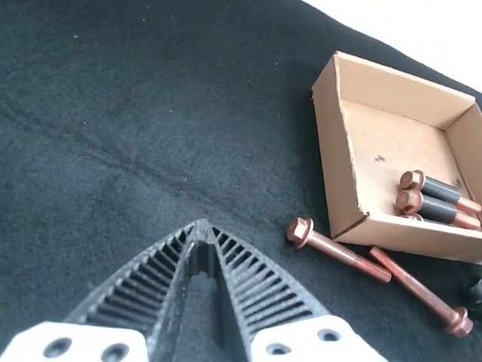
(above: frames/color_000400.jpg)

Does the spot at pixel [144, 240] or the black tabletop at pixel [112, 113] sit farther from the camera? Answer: Probably the black tabletop at pixel [112, 113].
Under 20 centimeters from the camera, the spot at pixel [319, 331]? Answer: Yes.
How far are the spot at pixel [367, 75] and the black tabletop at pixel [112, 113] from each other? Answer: roughly 20.6 centimeters
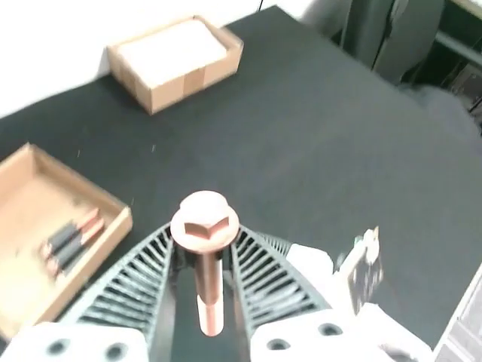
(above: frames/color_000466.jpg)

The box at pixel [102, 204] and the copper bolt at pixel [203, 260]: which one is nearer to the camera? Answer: Going with the copper bolt.
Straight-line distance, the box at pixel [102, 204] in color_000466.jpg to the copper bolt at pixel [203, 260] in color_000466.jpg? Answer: It's about 35.0 centimeters.
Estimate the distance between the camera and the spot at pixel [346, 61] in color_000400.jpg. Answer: It's roughly 27.7 centimeters from the lens.
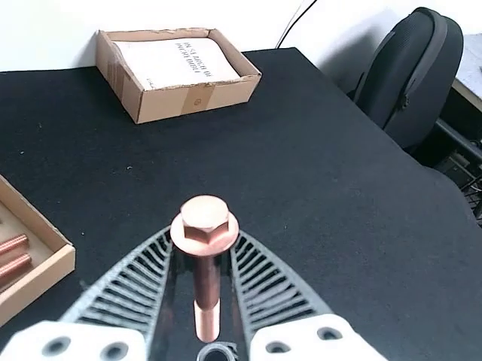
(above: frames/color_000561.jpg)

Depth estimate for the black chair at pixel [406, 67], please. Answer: About 89.1 centimeters.
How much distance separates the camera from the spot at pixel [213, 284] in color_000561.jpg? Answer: 12.4 centimeters from the camera.
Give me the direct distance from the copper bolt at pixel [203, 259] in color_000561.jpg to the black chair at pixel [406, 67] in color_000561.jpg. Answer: Roughly 95.8 centimeters.
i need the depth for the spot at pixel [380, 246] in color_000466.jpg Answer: 49.1 centimeters.
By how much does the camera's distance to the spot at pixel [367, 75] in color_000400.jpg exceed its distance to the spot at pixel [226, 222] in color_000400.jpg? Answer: Close to 8.2 centimeters.
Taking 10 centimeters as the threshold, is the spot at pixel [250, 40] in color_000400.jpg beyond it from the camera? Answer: Yes.
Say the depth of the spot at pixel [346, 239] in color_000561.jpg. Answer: It's roughly 42.2 centimeters from the lens.
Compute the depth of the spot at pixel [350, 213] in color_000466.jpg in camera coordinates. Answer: It's 51.6 centimeters away.
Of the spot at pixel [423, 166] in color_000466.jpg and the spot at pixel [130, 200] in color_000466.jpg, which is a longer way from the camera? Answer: The more distant is the spot at pixel [423, 166] in color_000466.jpg.
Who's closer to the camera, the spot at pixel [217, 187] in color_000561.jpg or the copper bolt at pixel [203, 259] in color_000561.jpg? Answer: The copper bolt at pixel [203, 259] in color_000561.jpg, I think.
